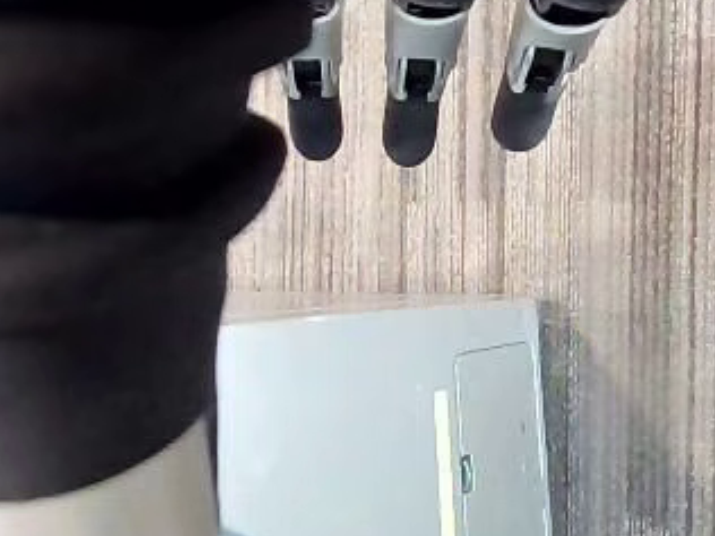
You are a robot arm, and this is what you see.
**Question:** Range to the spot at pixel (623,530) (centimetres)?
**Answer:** The distance from the camera to the spot at pixel (623,530) is 48 cm.

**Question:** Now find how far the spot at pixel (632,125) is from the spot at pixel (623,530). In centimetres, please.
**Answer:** Straight-line distance, the spot at pixel (623,530) to the spot at pixel (632,125): 28 cm.

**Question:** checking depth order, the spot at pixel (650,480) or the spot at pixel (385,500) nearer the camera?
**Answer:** Weighing the spot at pixel (650,480) against the spot at pixel (385,500) for camera distance, the nearer is the spot at pixel (385,500).

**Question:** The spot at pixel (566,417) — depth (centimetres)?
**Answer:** The distance between the lens and the spot at pixel (566,417) is 50 cm.

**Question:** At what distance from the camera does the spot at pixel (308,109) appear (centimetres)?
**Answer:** Looking through the camera, the spot at pixel (308,109) is about 15 cm away.

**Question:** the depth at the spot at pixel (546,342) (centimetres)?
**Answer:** The camera sees the spot at pixel (546,342) at a depth of 50 cm.

